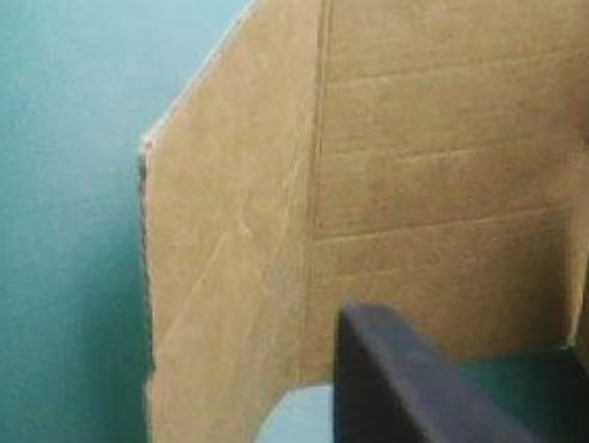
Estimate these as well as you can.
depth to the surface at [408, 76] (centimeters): 28
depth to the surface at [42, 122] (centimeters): 36
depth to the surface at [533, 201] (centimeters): 33
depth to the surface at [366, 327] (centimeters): 11
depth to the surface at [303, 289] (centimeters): 34
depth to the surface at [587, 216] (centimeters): 35
